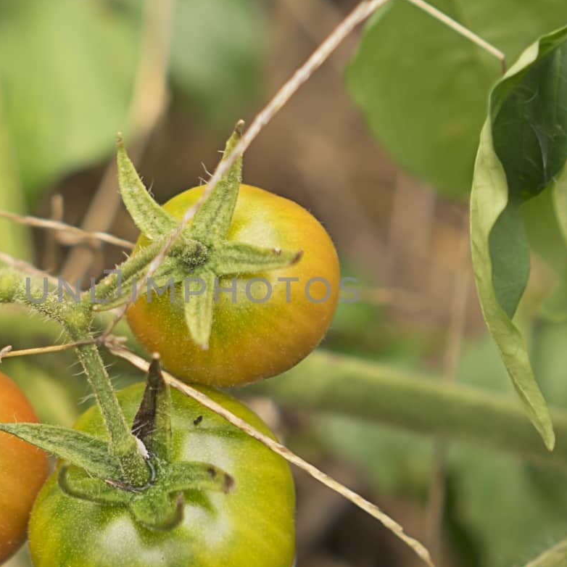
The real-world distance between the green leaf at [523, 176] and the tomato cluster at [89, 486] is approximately 0.107 metres.
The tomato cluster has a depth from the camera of 0.313 metres.
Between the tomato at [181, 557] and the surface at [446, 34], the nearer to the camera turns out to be the tomato at [181, 557].
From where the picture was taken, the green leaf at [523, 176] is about 0.346 metres away.
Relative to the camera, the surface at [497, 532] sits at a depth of 0.476 metres.
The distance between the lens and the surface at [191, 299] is 0.311 metres.
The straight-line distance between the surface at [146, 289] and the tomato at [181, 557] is 0.049 metres.
